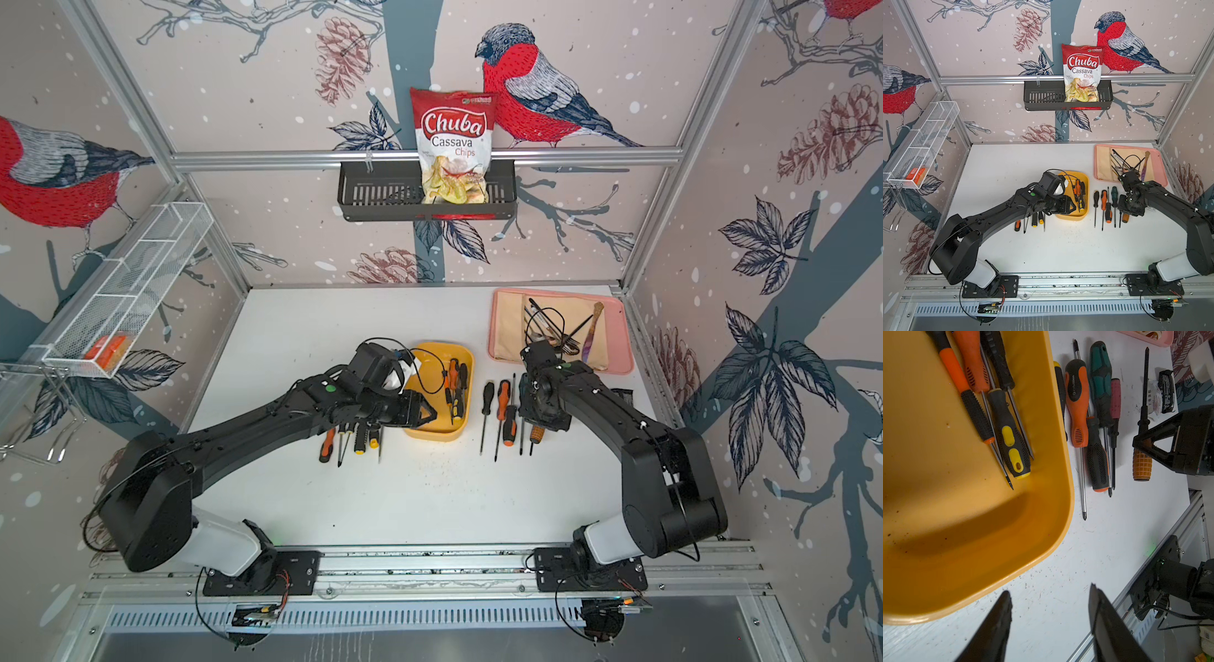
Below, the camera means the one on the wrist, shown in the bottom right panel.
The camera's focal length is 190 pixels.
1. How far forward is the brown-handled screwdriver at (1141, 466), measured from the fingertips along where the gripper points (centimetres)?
Still 19.2 cm.
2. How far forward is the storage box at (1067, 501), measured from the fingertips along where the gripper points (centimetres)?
Still 8.8 cm.
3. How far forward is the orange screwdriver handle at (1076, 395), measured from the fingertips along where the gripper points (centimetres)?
Still 19.5 cm.
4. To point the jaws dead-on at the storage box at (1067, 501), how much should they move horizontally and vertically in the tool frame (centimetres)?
About 1.6 cm right and 0.2 cm up.
